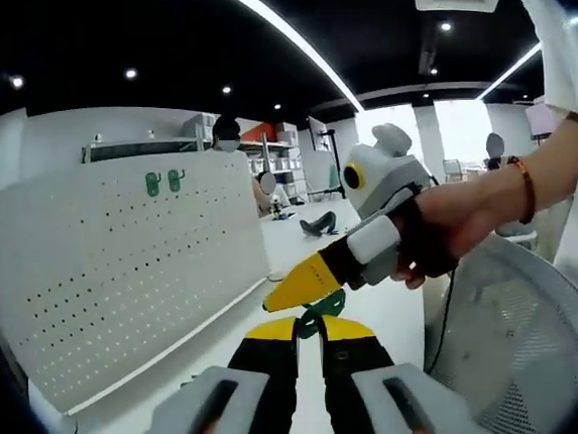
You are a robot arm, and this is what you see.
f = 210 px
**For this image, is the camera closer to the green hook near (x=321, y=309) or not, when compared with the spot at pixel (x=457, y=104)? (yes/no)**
Yes

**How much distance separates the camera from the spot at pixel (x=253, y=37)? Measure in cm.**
200.6 centimeters

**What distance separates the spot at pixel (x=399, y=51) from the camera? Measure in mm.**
2472 millimeters

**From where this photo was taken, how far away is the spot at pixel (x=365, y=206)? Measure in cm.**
19.4 centimeters

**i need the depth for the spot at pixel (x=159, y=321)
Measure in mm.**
316 millimeters

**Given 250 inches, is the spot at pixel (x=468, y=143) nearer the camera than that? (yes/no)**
Yes

